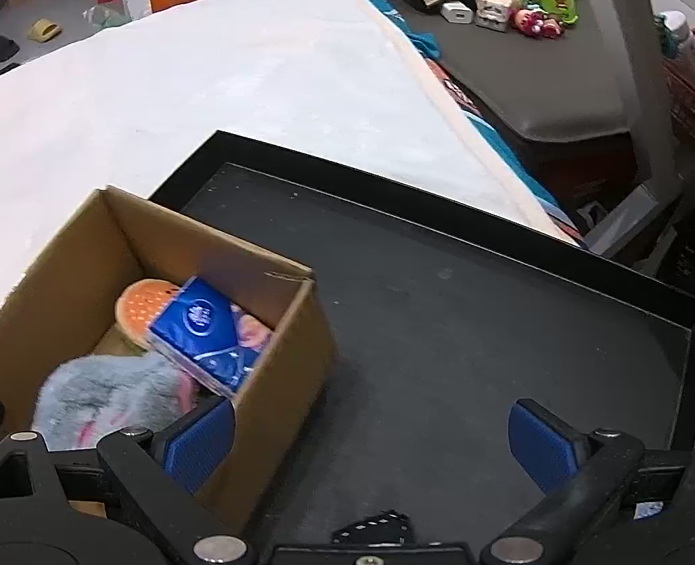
1. how far apart pixel (181, 183) and pixel (570, 120)
In centimetres, please. Round it. Number only.
40
2. How far into the scene is pixel (92, 252), counting from the camera? In centimetres, please. Round it. Number only.
28
3. Find the depth of pixel (181, 183). In centimetres, please. Round it. Number only.
38
4. Seen from the camera, which is farther off, pixel (570, 120) or pixel (279, 331)?
pixel (570, 120)
